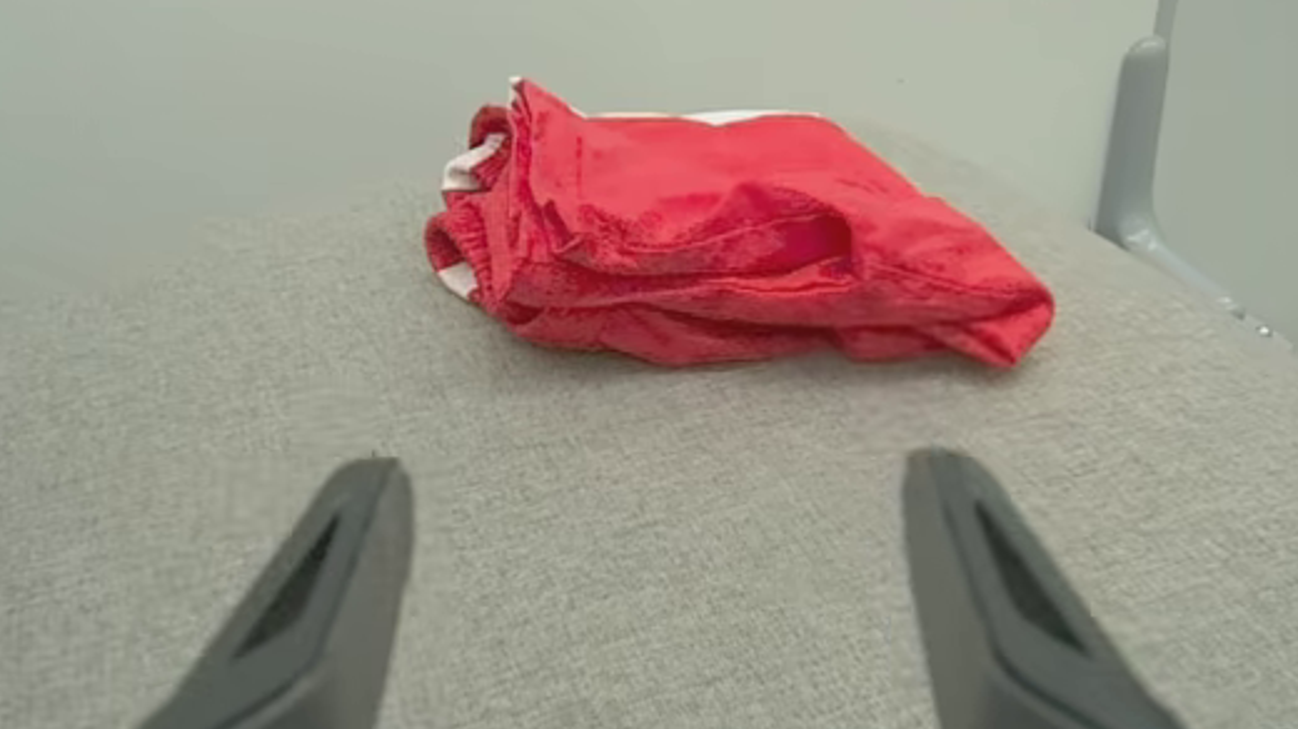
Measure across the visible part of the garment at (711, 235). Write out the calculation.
Real size ≈ 17.9 cm
Opposite edges: (443, 203), (1033, 275)
Size in the image = √((1033 − 443)² + (275 − 203)²) = 594 px
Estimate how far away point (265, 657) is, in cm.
8.4
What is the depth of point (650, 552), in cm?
28.5
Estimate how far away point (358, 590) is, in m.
0.092
